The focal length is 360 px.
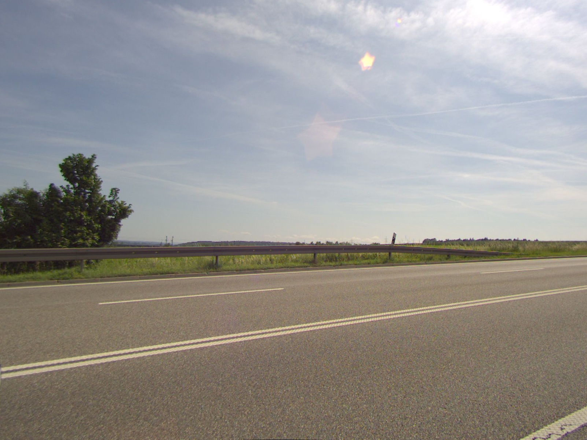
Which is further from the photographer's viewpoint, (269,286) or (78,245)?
(78,245)

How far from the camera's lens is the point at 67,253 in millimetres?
9793

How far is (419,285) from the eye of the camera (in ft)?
30.8

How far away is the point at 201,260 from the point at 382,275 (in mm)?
5871

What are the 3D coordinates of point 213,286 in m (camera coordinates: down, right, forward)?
(1.59, -2.00, 8.97)

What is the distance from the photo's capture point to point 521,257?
19554 millimetres

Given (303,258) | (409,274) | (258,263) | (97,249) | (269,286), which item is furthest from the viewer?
(303,258)

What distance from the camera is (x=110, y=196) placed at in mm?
13219

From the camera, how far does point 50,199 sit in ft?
38.8

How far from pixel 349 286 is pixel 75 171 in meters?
10.1

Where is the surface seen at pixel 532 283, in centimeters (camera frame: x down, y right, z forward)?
(165, 642, 987)

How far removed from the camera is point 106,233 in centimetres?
1254

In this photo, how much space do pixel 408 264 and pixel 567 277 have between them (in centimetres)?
503

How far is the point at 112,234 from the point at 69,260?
5.87 feet

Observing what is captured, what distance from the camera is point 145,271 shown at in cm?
1061

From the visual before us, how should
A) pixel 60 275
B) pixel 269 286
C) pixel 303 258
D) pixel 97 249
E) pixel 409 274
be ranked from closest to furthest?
pixel 269 286 < pixel 60 275 < pixel 97 249 < pixel 409 274 < pixel 303 258

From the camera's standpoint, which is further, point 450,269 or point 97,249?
point 450,269

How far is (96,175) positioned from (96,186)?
39 cm

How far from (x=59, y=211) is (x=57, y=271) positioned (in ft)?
9.54

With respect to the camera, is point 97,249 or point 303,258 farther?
point 303,258

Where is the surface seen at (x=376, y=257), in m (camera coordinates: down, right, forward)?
(1.59, 3.60, 15.83)

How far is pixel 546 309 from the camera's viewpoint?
263 inches

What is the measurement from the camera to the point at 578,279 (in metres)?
10.8
